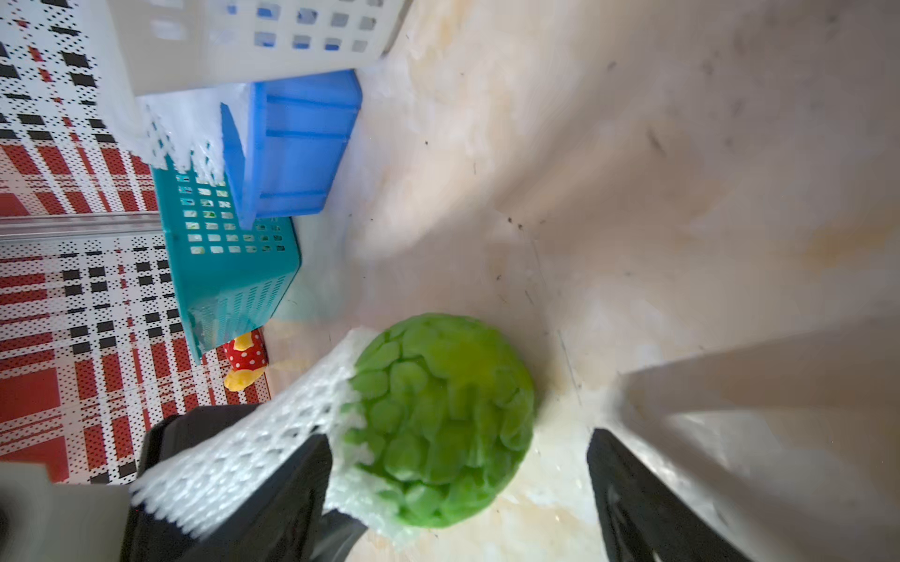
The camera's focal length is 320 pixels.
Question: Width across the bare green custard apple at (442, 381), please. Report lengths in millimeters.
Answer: 62 millimeters

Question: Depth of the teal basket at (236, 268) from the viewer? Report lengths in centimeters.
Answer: 29.2 centimeters

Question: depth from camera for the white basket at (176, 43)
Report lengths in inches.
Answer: 4.2 inches

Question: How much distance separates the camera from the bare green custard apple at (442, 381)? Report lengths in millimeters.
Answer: 102 millimeters

